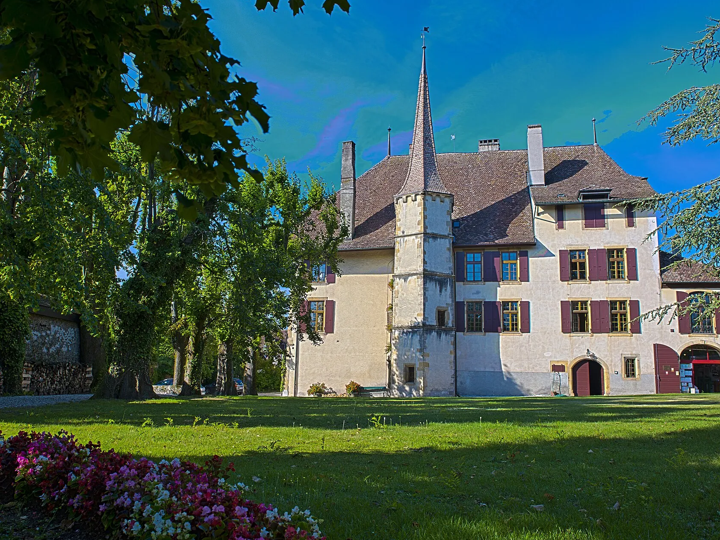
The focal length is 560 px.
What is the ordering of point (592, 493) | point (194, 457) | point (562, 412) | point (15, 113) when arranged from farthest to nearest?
point (562, 412) → point (15, 113) → point (194, 457) → point (592, 493)

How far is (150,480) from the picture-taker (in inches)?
142

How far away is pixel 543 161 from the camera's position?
3578 cm

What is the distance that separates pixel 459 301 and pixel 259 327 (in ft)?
52.1

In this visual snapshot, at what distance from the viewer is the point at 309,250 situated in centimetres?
2801

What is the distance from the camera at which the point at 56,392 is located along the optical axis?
24698mm

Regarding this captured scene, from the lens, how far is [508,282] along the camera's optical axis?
108 feet

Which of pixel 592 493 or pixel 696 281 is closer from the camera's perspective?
pixel 592 493

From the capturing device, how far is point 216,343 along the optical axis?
31.8 metres

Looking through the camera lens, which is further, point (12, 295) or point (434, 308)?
point (434, 308)

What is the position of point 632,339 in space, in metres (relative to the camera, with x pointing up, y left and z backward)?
(-3.79, -14.83, -31.50)

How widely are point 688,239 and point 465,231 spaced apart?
20.6 m

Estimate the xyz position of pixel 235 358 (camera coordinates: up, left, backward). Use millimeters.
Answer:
(-4458, 6285, -27994)

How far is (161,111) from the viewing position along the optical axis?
13.6 ft

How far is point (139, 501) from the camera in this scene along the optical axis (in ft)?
11.1

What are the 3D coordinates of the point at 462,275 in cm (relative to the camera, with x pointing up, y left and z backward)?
(-36, -601, -3338)

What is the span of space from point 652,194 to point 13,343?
3237 cm

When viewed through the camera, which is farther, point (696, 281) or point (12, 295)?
point (696, 281)

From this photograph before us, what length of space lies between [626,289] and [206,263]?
23809 millimetres

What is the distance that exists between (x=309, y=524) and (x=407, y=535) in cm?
114

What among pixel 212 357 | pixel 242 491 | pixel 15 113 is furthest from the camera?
pixel 212 357

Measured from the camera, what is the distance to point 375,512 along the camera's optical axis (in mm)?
4375

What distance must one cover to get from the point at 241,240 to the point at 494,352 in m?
19.1
